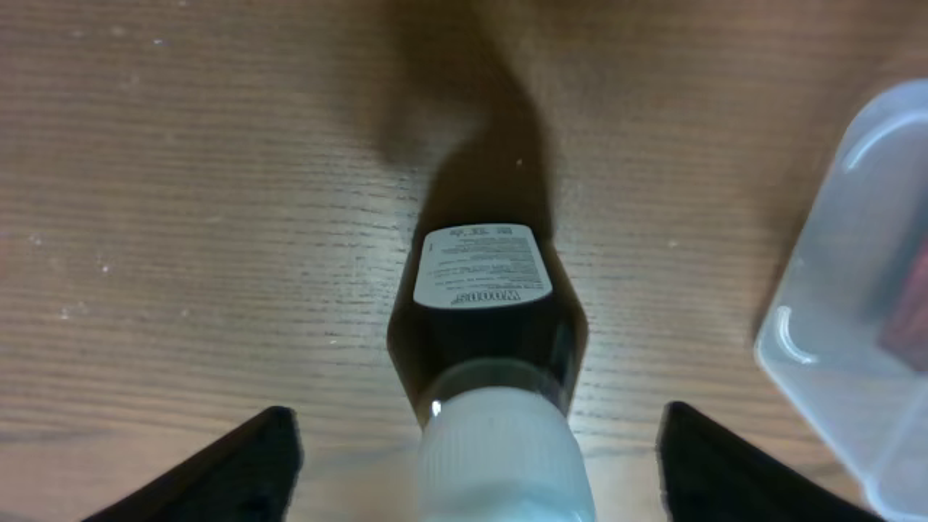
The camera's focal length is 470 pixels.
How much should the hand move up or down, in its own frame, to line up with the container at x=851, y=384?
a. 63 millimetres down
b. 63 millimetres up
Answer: a. 63 millimetres down
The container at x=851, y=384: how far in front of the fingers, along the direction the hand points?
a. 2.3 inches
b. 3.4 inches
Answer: b. 3.4 inches
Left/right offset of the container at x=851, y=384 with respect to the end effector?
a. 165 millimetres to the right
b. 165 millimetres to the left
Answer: a. 165 millimetres to the right
